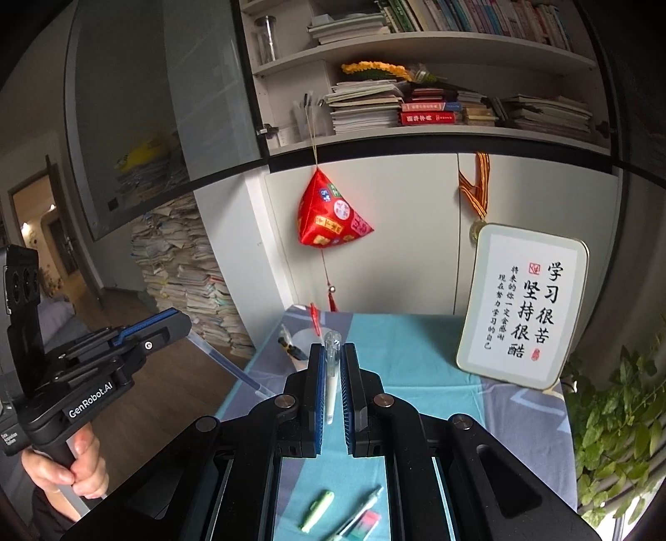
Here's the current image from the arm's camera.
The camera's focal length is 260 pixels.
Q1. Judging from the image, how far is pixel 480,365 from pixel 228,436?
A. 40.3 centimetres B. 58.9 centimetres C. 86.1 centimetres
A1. A. 40.3 centimetres

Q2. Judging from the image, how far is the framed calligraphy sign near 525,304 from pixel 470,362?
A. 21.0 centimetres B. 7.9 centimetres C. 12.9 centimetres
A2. C. 12.9 centimetres

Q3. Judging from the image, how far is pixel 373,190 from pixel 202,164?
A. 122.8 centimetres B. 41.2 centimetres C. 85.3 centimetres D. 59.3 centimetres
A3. B. 41.2 centimetres

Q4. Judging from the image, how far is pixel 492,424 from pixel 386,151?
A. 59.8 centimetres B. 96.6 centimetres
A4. A. 59.8 centimetres

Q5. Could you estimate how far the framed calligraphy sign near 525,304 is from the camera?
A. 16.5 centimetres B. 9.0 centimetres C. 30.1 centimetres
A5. C. 30.1 centimetres

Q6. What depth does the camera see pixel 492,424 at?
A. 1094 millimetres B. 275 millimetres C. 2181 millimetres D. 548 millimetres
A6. B. 275 millimetres

